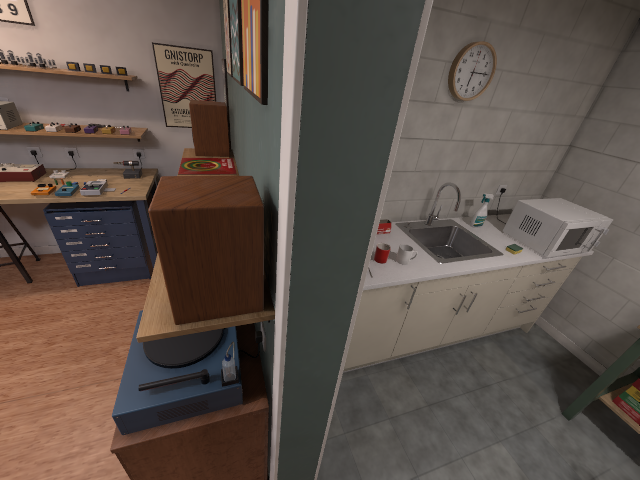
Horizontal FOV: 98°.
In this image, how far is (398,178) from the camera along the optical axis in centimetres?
191.7

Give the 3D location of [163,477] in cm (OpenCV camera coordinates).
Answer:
(-56.8, 86.1, 101.7)

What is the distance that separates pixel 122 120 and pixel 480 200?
121.34 inches

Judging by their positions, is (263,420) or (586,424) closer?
(263,420)

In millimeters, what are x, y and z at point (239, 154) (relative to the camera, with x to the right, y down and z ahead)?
(-435, -462, 1514)

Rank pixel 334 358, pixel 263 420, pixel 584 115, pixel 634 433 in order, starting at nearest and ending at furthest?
pixel 334 358, pixel 263 420, pixel 634 433, pixel 584 115

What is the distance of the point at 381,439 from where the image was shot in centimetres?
165.6

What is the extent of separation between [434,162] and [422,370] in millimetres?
1513

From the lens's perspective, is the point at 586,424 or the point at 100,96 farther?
the point at 100,96

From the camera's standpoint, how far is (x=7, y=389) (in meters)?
1.673

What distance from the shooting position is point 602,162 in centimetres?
209.7

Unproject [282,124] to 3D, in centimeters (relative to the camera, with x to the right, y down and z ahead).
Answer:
(-6.1, -18.7, 45.3)

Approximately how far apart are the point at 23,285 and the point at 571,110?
181.21 inches

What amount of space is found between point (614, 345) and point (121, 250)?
3.966 meters

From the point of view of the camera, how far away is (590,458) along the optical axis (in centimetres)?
168.8

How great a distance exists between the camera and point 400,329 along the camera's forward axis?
1819mm

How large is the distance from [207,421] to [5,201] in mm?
2162

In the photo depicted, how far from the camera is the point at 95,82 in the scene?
221.6 centimetres

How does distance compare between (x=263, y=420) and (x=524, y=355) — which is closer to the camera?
(x=263, y=420)

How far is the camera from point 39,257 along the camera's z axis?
8.842ft

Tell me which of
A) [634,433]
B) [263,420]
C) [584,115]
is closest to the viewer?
[263,420]

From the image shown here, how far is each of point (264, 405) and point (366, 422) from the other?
1.043m

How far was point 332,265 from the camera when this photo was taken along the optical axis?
22.49 inches
